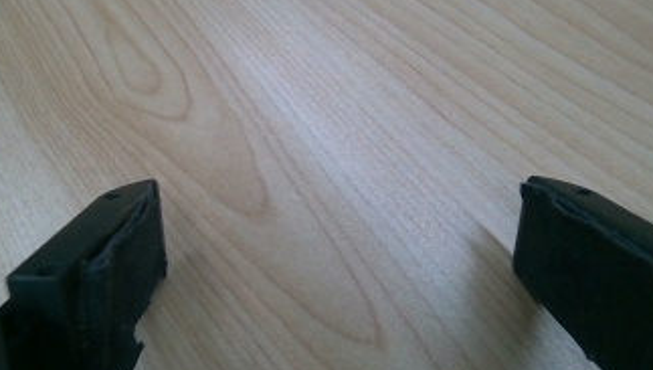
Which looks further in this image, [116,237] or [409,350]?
[409,350]

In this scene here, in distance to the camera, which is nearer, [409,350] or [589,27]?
[409,350]

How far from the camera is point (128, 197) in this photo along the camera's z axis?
74mm

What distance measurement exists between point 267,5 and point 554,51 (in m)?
0.090

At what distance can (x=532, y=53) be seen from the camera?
0.135 m

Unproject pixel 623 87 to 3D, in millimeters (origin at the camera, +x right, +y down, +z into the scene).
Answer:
(86, -28, 131)

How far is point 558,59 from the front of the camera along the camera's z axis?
135 mm

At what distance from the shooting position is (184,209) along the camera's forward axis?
0.347ft

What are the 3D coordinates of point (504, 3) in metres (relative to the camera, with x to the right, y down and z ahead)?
(0.058, -0.060, 0.145)

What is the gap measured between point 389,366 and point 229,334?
0.111 ft

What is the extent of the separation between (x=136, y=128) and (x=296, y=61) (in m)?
0.049

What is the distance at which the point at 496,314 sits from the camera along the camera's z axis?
0.099 metres

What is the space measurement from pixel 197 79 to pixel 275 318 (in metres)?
0.071

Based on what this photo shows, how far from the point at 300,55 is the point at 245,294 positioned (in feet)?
0.236

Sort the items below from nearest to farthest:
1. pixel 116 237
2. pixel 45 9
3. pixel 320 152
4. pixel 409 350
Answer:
pixel 116 237 → pixel 409 350 → pixel 320 152 → pixel 45 9

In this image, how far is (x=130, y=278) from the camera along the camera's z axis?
67mm

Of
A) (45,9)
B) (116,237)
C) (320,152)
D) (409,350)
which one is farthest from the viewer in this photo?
(45,9)

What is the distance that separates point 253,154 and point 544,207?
6.8 cm

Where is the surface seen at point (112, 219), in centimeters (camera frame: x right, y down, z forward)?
(-3.3, 0.5, 6.7)

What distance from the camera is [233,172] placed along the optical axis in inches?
4.37

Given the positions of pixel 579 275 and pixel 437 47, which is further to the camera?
pixel 437 47

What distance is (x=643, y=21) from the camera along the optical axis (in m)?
0.144

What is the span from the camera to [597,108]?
127 millimetres
